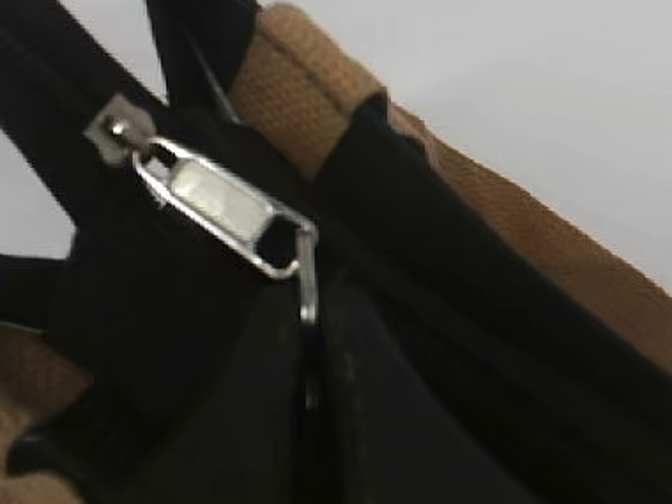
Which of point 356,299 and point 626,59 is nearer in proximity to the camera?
point 356,299

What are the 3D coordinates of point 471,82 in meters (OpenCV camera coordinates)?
(0.057, -0.072, 0.363)

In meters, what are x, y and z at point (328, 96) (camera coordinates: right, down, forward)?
(-0.001, -0.029, 0.160)

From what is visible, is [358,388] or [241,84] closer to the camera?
[358,388]

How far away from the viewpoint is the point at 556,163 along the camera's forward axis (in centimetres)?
34.9

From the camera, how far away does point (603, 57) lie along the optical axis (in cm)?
36.6

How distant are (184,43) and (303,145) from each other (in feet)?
0.099

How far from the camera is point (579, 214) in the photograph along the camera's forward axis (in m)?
0.341

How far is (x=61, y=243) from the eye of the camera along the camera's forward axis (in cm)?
34.2

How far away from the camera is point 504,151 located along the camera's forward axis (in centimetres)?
35.2

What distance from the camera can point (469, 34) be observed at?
37.2 centimetres

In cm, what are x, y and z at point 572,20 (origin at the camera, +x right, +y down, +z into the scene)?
(10.3, -10.1, 37.3)

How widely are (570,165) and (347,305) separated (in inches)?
10.13

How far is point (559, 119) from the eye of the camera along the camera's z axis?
35.6 cm

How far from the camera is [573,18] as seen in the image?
0.373 meters

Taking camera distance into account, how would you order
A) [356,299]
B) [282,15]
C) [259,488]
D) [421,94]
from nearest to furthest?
[259,488] → [356,299] → [282,15] → [421,94]

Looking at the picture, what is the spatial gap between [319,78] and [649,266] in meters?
0.215

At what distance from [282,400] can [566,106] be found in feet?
0.971

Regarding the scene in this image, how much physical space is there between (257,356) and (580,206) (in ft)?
0.876

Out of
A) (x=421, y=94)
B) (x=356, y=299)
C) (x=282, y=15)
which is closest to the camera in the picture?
(x=356, y=299)

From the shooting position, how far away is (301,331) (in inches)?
4.13

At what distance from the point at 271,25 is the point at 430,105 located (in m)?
0.208

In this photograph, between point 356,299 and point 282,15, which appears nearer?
point 356,299
